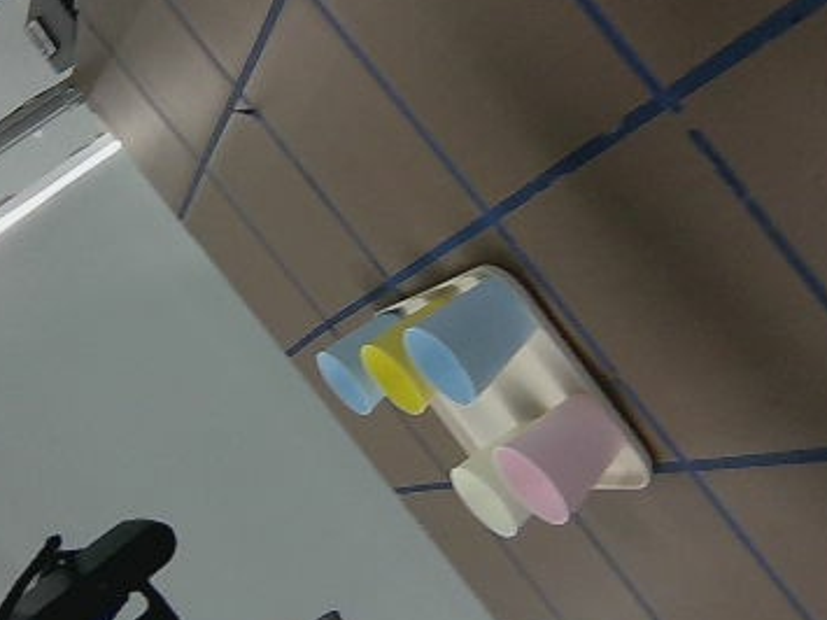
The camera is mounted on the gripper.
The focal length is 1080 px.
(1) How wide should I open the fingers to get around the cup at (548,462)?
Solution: 65mm
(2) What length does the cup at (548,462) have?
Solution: 103mm
